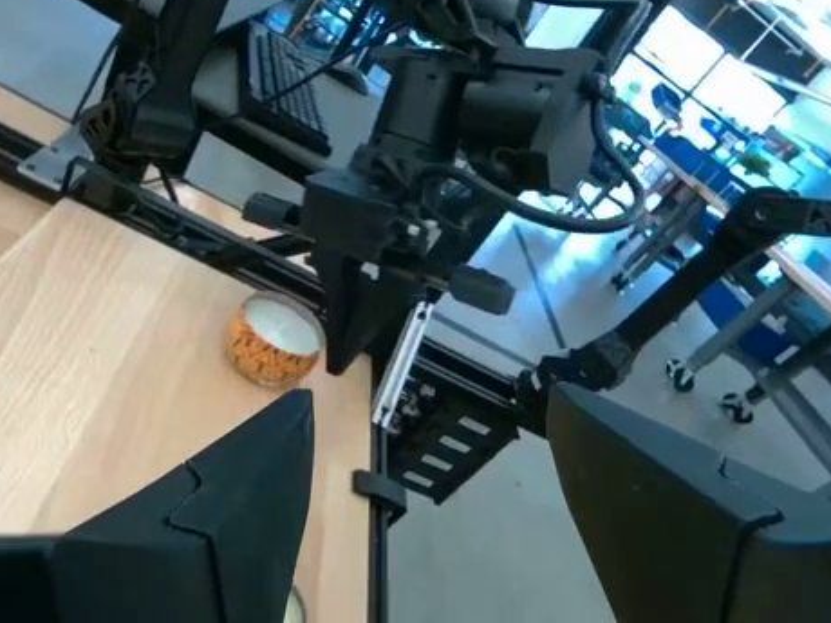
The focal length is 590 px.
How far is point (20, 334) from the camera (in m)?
0.31
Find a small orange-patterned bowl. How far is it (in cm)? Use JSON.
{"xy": [273, 344], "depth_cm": 35.9}
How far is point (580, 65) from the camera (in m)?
0.30
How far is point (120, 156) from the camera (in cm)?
63.0
